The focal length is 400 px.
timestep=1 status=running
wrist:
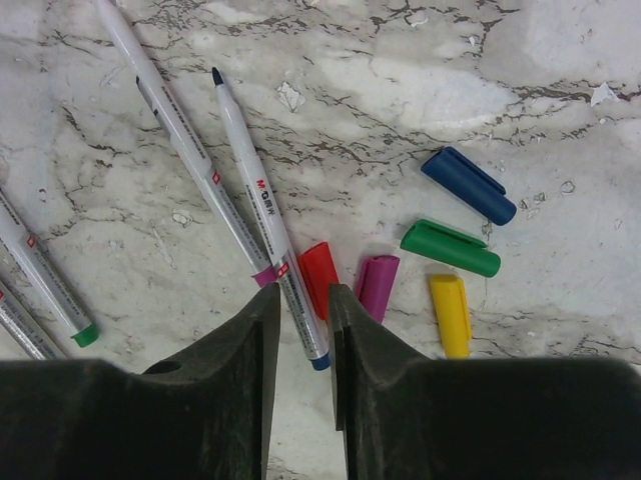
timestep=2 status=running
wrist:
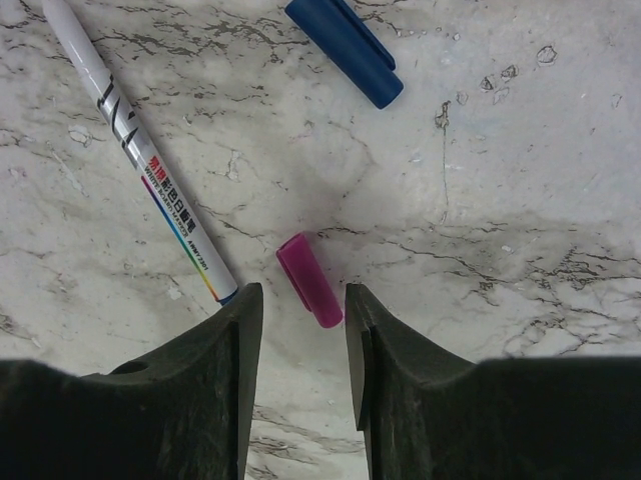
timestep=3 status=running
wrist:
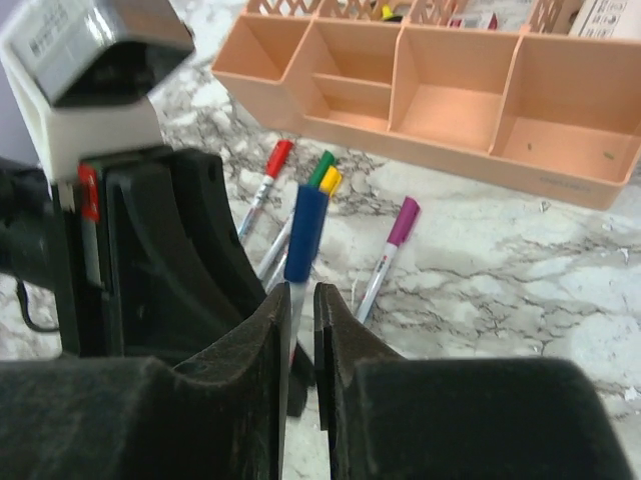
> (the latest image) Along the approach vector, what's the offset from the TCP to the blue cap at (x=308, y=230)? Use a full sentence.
The forward offset of the blue cap at (x=308, y=230) from the gripper's fingertips along the approach axis is 17 mm.
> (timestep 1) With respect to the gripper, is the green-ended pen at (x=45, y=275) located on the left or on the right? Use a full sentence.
To grasp the green-ended pen at (x=45, y=275), the jaws have to slide left.
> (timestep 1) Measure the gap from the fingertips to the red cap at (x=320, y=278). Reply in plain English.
Straight-line range from the fingertips to the red cap at (x=320, y=278): 21 mm.
